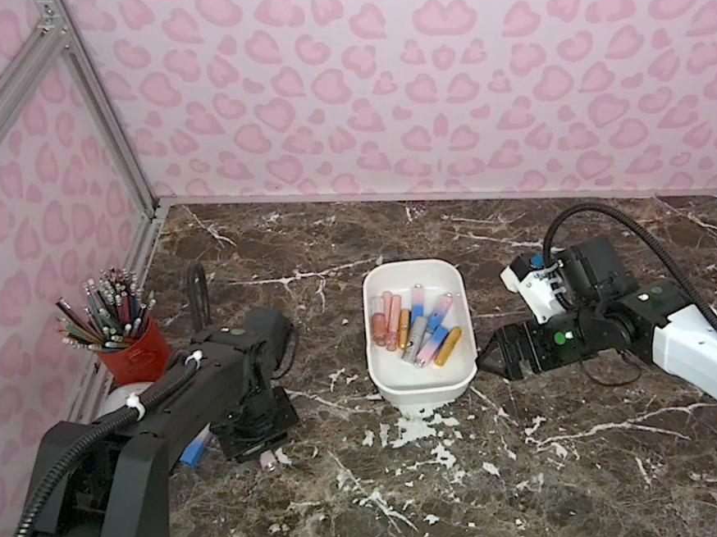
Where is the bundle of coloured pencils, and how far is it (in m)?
(116, 310), 0.886 m
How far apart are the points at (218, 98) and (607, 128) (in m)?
0.719
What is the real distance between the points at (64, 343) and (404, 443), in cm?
50.0
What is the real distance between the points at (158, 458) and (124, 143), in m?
0.849
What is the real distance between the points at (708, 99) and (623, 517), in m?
0.738
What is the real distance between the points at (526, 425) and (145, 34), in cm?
87.0
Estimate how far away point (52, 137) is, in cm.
98.3
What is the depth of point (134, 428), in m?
0.492
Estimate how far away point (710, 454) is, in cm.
89.8
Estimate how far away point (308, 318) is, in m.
1.058
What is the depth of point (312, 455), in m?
0.908
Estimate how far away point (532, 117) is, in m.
1.139
